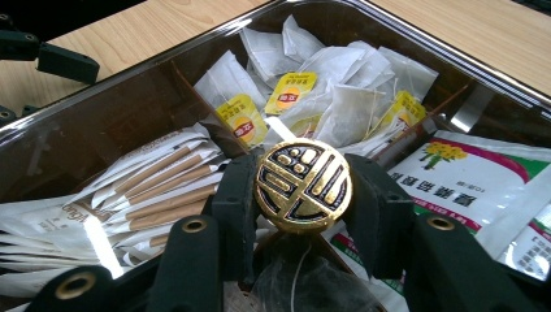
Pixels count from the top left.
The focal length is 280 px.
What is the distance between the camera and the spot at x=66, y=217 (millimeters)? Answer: About 136 millimeters.
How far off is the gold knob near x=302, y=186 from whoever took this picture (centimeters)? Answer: About 8 centimeters.
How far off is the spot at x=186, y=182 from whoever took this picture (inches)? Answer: About 6 inches.
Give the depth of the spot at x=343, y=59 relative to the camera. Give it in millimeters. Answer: About 167 millimeters.
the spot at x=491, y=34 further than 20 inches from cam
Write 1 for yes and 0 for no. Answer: 0
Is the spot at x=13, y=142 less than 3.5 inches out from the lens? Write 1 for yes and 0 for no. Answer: 0
